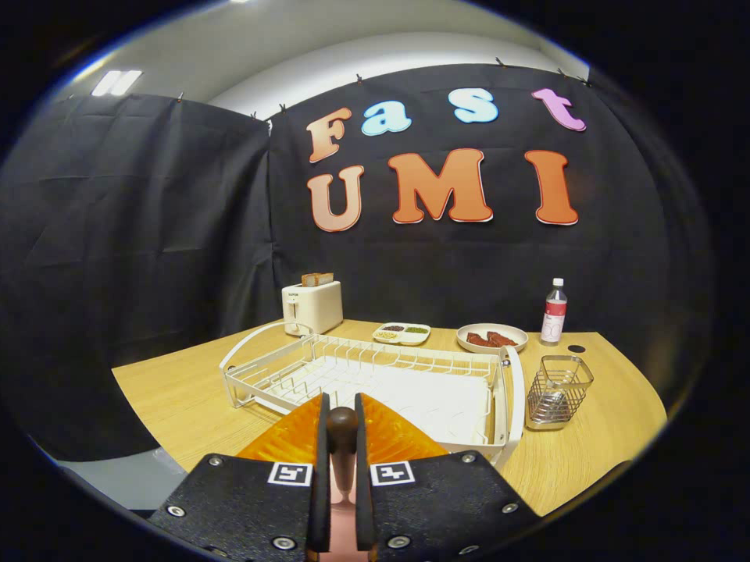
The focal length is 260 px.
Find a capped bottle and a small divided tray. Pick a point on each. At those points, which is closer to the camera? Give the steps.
Capped bottle: at (554, 312), depth ≈ 47.5 cm
Small divided tray: at (401, 333), depth ≈ 70.2 cm
Depths: 47.5 < 70.2
Closer: capped bottle
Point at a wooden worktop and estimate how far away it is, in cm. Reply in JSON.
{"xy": [176, 398], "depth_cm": 38.0}
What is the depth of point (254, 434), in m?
0.299
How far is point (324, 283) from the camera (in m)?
0.787
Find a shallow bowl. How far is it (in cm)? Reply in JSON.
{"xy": [491, 337], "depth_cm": 58.4}
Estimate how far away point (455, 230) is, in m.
0.763
